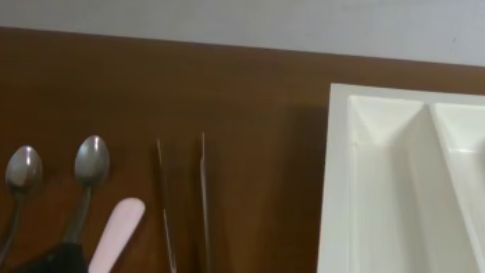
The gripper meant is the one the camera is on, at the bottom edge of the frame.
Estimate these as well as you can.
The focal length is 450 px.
Current distance from fingertips to the metal spoon located at column 92, row 156?
about 32.8 cm
Are the gripper fingertips closer than 40 cm to the white plastic spoon located at column 127, row 215?
yep
